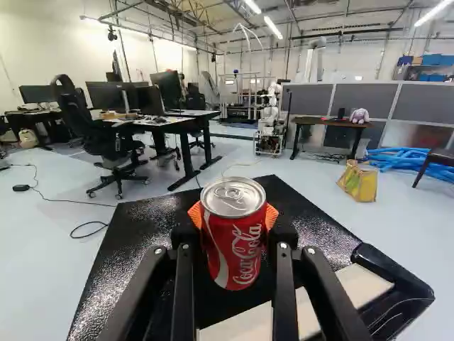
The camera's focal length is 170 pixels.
the can near column 234, row 200 broader than 3 centimeters

Yes

Measure the can near column 234, row 200 for me, longest side. Measure in centimeters. Number only.

11.1

distance from camera to the can near column 234, row 200? Measure in centimeters. Number only.

13.2

